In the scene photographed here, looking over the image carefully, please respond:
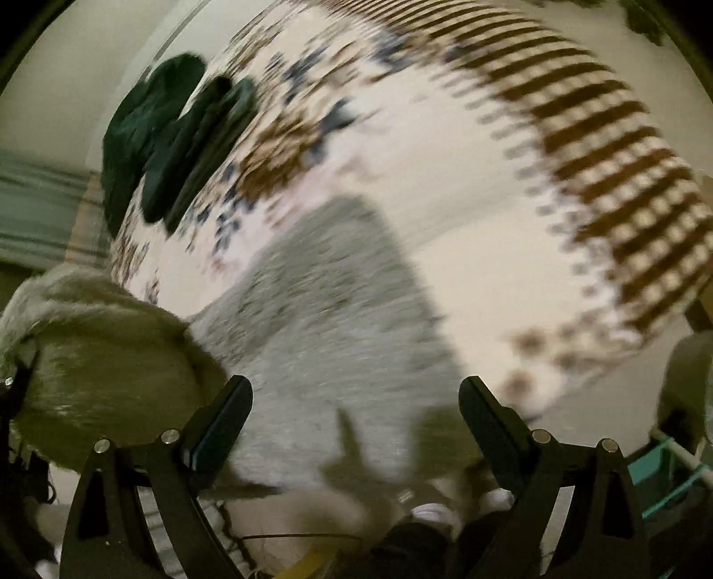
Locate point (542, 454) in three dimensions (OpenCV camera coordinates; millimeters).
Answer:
(54, 45, 57)

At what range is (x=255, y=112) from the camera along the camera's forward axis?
35.3cm

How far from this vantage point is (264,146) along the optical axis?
0.32 m

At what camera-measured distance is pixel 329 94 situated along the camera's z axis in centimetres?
27.0

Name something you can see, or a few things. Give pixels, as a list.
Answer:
- pants (339,321)
- floral bedspread (468,201)

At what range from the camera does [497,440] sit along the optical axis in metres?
0.08

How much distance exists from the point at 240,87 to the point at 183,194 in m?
0.24

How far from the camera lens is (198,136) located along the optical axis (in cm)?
36.2

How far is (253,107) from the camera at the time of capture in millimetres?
360

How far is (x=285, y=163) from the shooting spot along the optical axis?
0.948ft

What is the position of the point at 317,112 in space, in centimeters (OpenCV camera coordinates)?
(-5.1, -23.4, 27.7)

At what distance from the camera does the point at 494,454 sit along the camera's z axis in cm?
7.7

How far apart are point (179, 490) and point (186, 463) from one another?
0.02 meters

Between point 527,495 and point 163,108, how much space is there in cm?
136.8

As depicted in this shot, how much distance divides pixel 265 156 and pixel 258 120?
101mm
